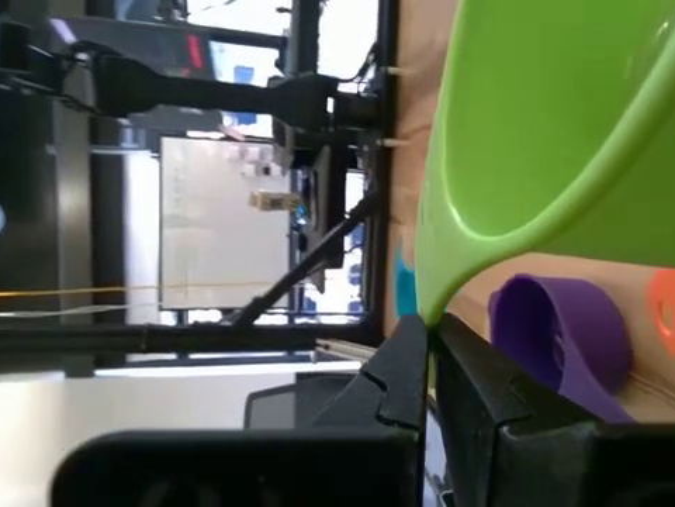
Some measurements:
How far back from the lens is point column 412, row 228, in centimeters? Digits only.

60.2

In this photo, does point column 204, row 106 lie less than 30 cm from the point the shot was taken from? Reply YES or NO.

NO.

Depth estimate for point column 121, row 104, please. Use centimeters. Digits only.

62.5

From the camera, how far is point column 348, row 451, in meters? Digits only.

0.034

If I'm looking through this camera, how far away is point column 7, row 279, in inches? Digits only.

133.2

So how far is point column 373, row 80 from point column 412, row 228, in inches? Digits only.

10.6

